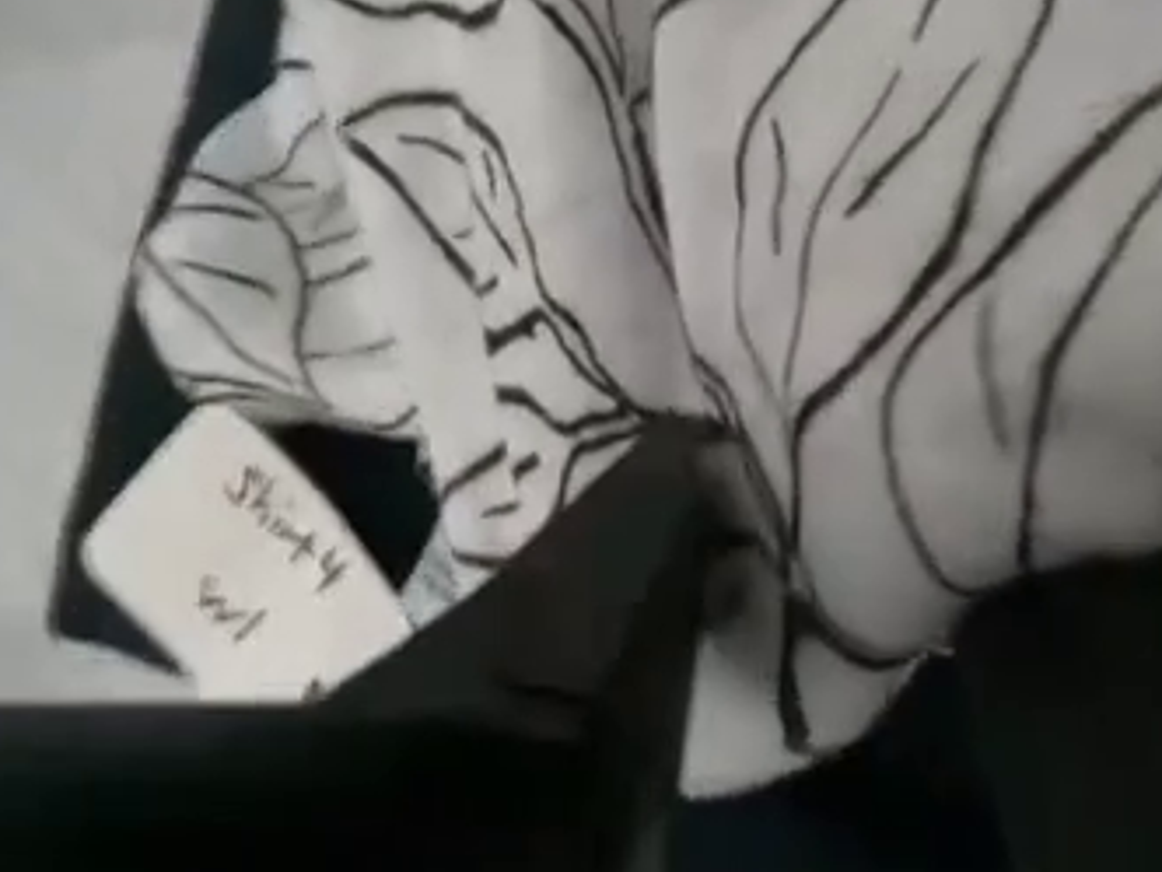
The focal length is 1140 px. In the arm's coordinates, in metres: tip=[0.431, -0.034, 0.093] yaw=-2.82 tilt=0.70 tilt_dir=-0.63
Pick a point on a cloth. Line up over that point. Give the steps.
Cloth: at (862, 541)
Where the gripper would land: (816, 477)
Gap right in the picture ≈ 0.011 m
Gap up in the picture ≈ -0.006 m
Picture right, in the arm's axes = (cos(yaw), sin(yaw)) = (cos(-2.82), sin(-2.82)) = (-0.949, -0.316)
Picture up, in the arm's axes = (-sin(yaw), cos(yaw)) = (0.316, -0.949)
Move = gap right * picture right + gap up * picture up = 0.011 * (-0.949, -0.316) + (-0.006) * (0.316, -0.949) = (-0.012, 0.002) m
New position = tip + move = (0.431, -0.034) + (-0.012, 0.002) = (0.419, -0.032) m
Length of the move = sqrt((-0.012)^2 + 0.002^2) = 0.012 m
Already lined up (within 0.02 m)? 0.012 < 0.02, so yes
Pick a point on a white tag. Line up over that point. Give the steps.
White tag: at (250, 565)
Where the gripper would land: (816, 477)
Gap right in the picture ≈ -0.105 m
Gap up in the picture ≈ -0.012 m
Picture right, in the arm's axes = (cos(yaw), sin(yaw)) = (cos(-2.82), sin(-2.82)) = (-0.949, -0.316)
Picture up, in the arm's axes = (-sin(yaw), cos(yaw)) = (0.316, -0.949)
Move = gap right * picture right + gap up * picture up = -0.105 * (-0.949, -0.316) + (-0.012) * (0.316, -0.949) = (0.096, 0.045) m
New position = tip + move = (0.431, -0.034) + (0.096, 0.045) = (0.527, 0.011) m
Length of the move = sqrt(0.096^2 + 0.045^2) = 0.106 m
Already lined up (within 0.02 m)? 0.106 >= 0.02, so no
